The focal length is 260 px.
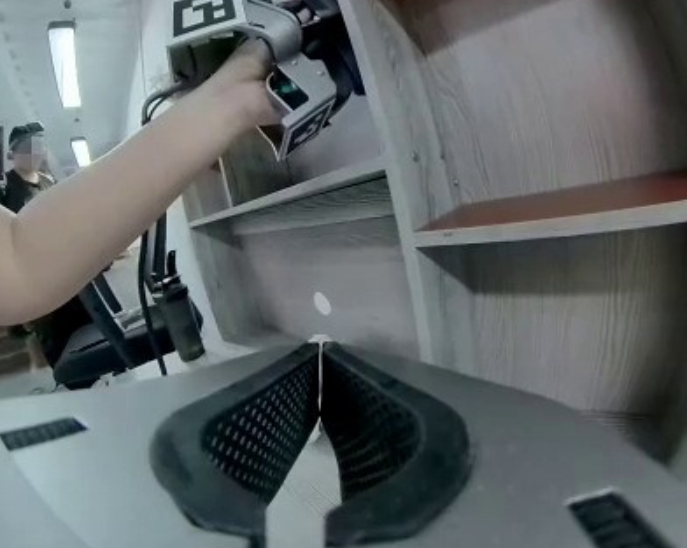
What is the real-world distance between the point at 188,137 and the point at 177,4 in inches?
4.73

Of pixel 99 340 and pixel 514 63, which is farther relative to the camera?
pixel 99 340

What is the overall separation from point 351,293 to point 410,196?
0.287 m

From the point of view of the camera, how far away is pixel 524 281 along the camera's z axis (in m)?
0.266

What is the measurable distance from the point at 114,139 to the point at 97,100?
973 millimetres

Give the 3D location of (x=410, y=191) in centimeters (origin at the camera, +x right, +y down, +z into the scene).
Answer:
(5.4, -6.3, 19.8)

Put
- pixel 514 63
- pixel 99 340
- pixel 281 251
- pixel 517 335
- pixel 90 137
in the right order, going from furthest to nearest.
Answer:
pixel 90 137 → pixel 99 340 → pixel 281 251 → pixel 517 335 → pixel 514 63

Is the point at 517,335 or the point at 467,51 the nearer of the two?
the point at 467,51

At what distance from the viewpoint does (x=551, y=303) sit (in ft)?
0.837

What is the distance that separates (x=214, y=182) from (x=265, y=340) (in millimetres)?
434

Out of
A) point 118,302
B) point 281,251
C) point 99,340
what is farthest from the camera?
point 118,302

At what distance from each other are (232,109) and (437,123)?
0.676 ft

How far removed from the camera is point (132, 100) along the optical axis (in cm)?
148.1

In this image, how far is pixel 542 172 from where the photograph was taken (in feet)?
0.708

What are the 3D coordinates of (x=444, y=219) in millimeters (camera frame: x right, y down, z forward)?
(88, -45, 219)

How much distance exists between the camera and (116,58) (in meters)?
1.354

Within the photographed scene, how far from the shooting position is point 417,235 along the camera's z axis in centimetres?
19.7

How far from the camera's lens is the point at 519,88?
19.3cm

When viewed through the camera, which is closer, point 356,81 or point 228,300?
point 356,81

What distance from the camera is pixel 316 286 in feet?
1.729

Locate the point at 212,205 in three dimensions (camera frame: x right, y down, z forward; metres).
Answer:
(-0.344, -0.170, 0.628)

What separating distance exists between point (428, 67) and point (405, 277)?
10.81 inches

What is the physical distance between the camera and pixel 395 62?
187 mm
